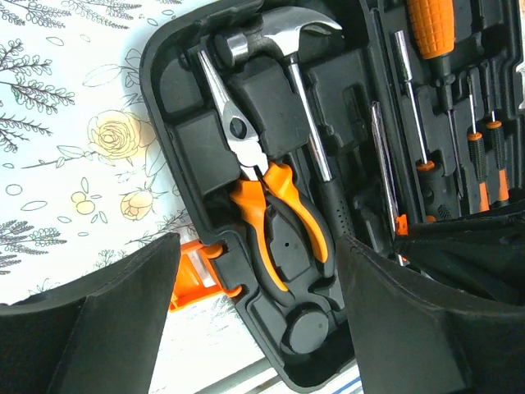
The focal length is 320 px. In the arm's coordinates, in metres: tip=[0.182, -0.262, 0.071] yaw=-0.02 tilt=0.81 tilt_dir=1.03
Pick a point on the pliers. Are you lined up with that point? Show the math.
Pliers: at (276, 180)
Going straight down, the gripper lands at: (232, 226)
Offset right in the picture: about 0.031 m
Offset up in the picture: about 0.023 m
Picture right, in the arm's axes = (cos(yaw), sin(yaw)) = (cos(-0.02), sin(-0.02)) = (1.000, -0.020)
Picture up, in the arm's axes = (-sin(yaw), cos(yaw)) = (0.020, 1.000)
Move = offset right * picture right + offset up * picture up = 0.031 * (1.000, -0.020) + 0.023 * (0.020, 1.000) = (0.031, 0.022) m
Target = tip + move = (0.182, -0.262) + (0.031, 0.022) = (0.213, -0.240) m
Length of the move = sqrt(0.031^2 + 0.022^2) = 0.038 m
Lined up (within 0.02 m)? 0.038 >= 0.02, so no
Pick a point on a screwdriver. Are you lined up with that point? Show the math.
Screwdriver: at (431, 16)
Going straight down, the gripper lands at: (232, 226)
Offset right in the picture: about 0.150 m
Offset up in the picture: about 0.131 m
Picture right, in the arm's axes = (cos(yaw), sin(yaw)) = (cos(-0.02), sin(-0.02)) = (1.000, -0.020)
Picture up, in the arm's axes = (-sin(yaw), cos(yaw)) = (0.020, 1.000)
Move = offset right * picture right + offset up * picture up = 0.150 * (1.000, -0.020) + 0.131 * (0.020, 1.000) = (0.153, 0.128) m
Target = tip + move = (0.182, -0.262) + (0.153, 0.128) = (0.335, -0.134) m
Length of the move = sqrt(0.153^2 + 0.128^2) = 0.199 m
Lined up (within 0.02 m)? 0.199 >= 0.02, so no
